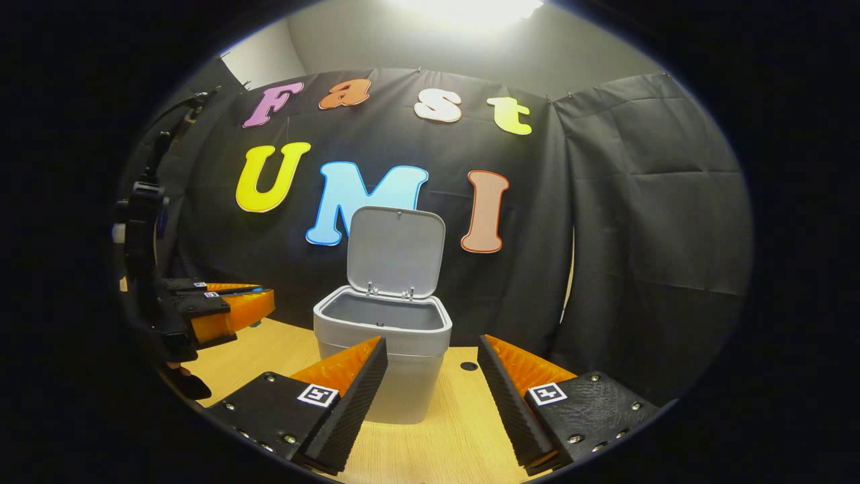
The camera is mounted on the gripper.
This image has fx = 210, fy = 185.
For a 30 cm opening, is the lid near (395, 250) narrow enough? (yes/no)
yes
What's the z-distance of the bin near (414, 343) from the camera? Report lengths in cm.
approximately 24.8 cm
